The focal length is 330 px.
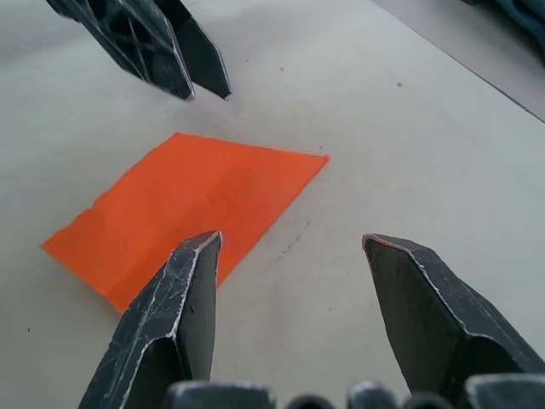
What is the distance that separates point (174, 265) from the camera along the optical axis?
0.072 metres

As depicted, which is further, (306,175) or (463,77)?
(463,77)

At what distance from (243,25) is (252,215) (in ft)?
0.537

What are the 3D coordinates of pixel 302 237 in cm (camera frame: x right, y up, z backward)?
(1.7, -2.0, -18.5)

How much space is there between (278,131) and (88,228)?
0.411ft

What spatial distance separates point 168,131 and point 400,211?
0.151m

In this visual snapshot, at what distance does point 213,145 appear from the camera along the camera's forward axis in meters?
0.207

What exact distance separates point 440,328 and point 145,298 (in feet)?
0.187

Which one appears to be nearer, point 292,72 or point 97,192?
point 97,192

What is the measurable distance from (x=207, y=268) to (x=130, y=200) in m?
0.124

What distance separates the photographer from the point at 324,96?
0.234m

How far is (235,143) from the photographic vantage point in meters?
0.209

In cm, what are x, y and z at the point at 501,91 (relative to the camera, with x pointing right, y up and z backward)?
(17.9, 8.6, -25.6)

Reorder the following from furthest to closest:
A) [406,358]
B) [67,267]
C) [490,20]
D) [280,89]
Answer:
[490,20] → [280,89] → [67,267] → [406,358]

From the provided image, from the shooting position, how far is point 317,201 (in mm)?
195

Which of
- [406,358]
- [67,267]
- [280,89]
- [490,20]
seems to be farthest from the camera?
[490,20]

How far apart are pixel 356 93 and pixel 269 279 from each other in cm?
14.9

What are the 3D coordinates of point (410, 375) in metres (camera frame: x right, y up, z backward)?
(0.030, -0.038, -0.071)

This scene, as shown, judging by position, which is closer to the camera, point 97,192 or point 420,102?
point 97,192

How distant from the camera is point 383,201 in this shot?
7.84 inches

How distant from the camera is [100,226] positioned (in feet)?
0.580

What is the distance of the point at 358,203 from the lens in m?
0.197

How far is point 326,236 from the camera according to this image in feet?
0.610
